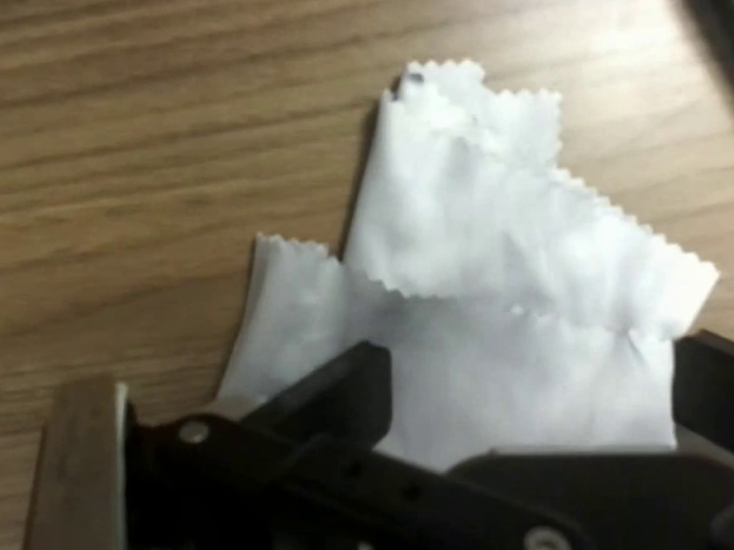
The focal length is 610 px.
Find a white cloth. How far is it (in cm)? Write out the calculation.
Pixel: (512, 379)
Edges: (244, 320), (673, 438)
Size in pixels = √((673 - 244)² + (438 - 320)²) = 445 px
Real size ≈ 11.5 cm
Distance = focal length × real size / size in pixels = 610 × 11.5 / 445 = 15.8 cm
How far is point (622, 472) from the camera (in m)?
0.09
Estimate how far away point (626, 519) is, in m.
0.08
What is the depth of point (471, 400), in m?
0.16
